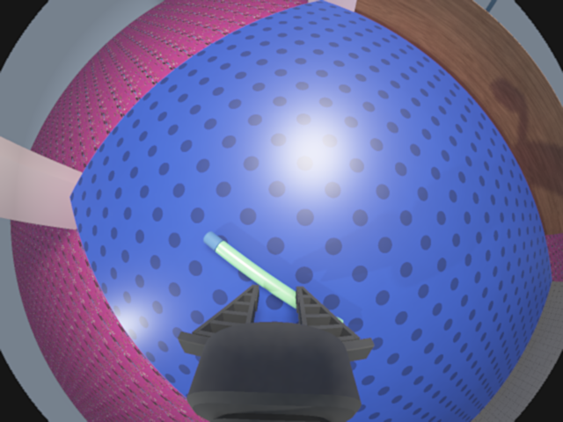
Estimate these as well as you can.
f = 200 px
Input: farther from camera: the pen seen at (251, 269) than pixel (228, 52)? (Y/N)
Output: N
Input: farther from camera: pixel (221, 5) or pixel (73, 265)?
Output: pixel (221, 5)
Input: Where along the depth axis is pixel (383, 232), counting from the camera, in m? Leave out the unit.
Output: 0.134
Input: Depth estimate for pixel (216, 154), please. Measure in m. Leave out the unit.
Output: 0.151
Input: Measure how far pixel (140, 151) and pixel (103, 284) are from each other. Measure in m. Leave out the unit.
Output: 0.151
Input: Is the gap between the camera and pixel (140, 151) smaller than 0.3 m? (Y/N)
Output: Y
